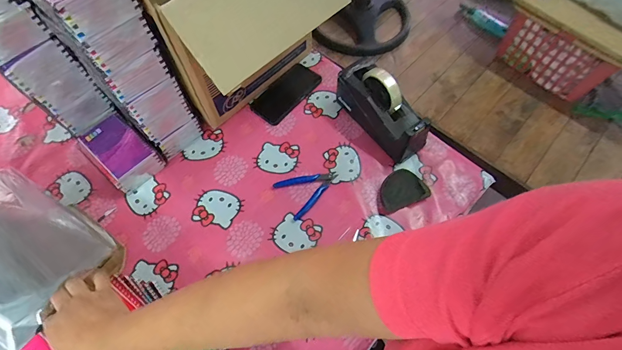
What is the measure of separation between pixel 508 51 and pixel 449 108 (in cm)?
32.7

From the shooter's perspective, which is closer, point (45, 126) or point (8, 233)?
point (8, 233)

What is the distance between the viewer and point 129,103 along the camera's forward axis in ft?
1.796

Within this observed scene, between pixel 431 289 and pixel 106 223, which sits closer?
pixel 431 289

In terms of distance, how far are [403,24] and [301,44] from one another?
2.245 ft

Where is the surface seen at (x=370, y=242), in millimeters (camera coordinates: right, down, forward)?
(52, 60, 302)

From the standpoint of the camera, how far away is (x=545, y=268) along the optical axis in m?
0.185

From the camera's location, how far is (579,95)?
119.0cm

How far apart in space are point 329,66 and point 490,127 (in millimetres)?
697

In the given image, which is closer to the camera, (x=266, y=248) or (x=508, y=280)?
(x=508, y=280)

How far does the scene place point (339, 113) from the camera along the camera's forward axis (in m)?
0.737

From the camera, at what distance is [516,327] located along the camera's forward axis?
0.194 m

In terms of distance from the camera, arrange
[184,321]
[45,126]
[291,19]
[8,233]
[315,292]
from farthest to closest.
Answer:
1. [45,126]
2. [291,19]
3. [8,233]
4. [184,321]
5. [315,292]

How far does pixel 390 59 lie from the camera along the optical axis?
121.7cm

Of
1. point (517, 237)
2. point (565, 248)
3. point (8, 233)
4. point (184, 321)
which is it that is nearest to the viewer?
point (565, 248)

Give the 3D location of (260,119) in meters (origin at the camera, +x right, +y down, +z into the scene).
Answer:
(-0.109, -0.119, 0.735)

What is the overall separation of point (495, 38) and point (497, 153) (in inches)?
18.37

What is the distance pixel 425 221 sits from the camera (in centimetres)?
62.5

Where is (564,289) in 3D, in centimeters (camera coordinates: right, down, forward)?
(13.1, 5.9, 17.7)

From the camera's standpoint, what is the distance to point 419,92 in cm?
111.9

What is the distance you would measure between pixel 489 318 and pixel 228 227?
0.498 m

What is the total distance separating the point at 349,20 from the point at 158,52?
90.2 cm

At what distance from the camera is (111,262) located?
1.934 feet
